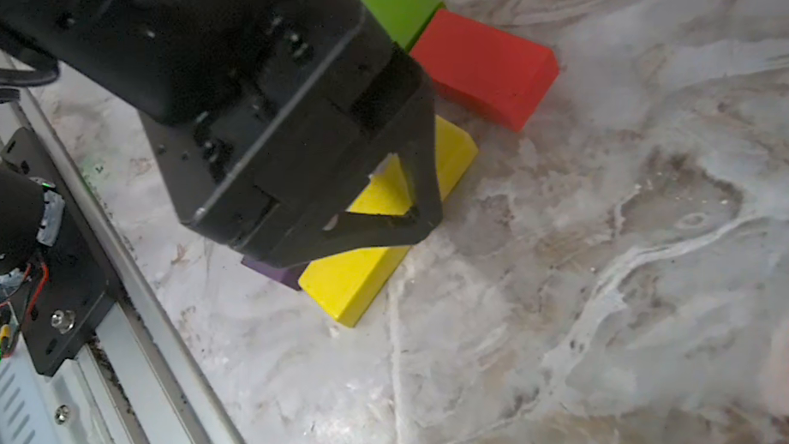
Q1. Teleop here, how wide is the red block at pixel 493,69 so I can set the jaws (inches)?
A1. Probably around 1.3 in.

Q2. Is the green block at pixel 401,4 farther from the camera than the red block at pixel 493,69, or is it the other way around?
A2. The green block is the farther one.

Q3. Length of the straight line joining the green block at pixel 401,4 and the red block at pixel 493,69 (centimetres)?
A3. About 6.4 cm apart.

